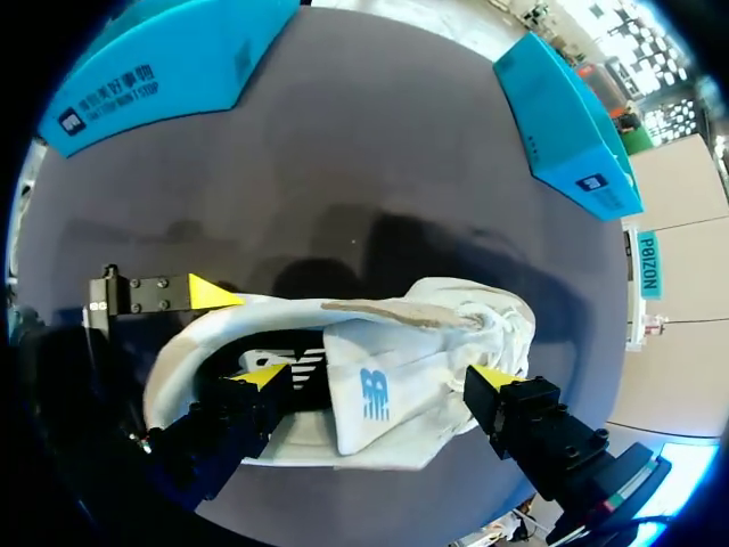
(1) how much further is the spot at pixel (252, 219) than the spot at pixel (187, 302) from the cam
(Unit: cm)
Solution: 7.0
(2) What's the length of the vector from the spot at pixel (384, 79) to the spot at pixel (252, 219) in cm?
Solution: 23.4
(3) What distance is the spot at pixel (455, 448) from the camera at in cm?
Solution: 21.6
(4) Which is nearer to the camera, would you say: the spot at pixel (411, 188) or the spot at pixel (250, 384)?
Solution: spot at pixel (250, 384)
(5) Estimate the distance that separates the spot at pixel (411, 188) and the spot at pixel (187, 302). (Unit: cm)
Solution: 20.7
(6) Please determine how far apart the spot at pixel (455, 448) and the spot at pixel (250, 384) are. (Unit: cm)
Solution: 24.7
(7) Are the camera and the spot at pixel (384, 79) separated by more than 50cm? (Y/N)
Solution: N
